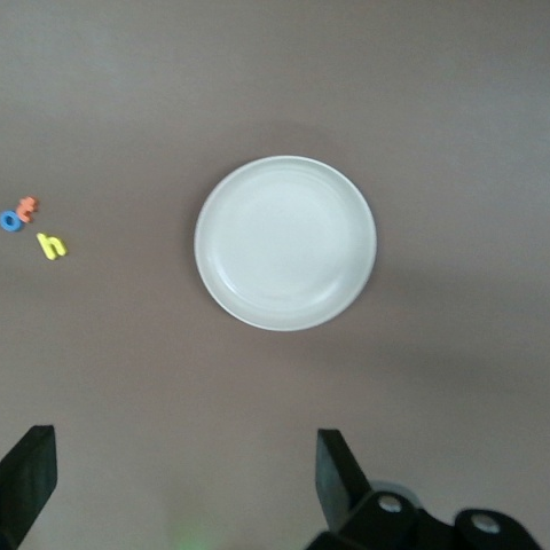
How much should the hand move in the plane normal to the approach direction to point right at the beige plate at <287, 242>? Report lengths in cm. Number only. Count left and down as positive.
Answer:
[-9.2, -5.9]
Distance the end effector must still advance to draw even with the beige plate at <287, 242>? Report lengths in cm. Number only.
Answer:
35.7
